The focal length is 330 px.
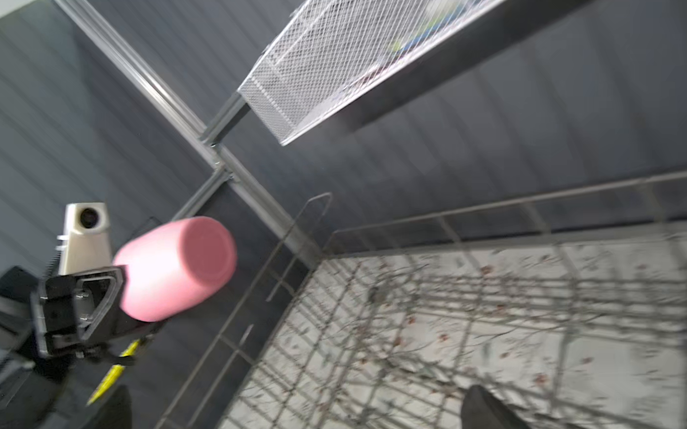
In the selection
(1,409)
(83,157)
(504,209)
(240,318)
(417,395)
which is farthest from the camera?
(240,318)

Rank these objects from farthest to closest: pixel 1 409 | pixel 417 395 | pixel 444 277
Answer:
pixel 444 277
pixel 417 395
pixel 1 409

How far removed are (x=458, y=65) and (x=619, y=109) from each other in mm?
173

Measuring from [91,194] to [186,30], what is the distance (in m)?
0.409

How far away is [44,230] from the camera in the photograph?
0.628m

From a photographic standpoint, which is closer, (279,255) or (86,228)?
(86,228)

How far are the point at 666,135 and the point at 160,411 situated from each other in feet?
3.224

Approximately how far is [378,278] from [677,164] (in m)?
0.470

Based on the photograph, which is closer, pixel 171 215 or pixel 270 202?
pixel 171 215

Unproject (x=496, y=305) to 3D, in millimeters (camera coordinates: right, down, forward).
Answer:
(213, 123, 517)

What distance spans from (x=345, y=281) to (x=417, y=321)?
263 mm

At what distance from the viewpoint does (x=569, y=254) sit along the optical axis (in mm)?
501

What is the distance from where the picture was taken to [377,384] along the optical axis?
540mm

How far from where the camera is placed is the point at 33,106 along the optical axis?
0.642 m

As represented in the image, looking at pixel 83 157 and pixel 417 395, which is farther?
pixel 83 157

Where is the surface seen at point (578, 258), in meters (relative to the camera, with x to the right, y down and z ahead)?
(0.304, 0.054, 0.491)

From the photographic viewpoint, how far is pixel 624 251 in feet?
1.509

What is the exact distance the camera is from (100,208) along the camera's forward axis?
1.083ft

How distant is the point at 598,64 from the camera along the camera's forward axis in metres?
0.385

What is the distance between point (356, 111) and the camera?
22.87 inches

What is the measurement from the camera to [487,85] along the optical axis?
45.1 centimetres

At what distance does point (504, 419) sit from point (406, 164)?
548mm

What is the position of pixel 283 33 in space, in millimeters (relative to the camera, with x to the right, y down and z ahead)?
(-72, -196, 376)
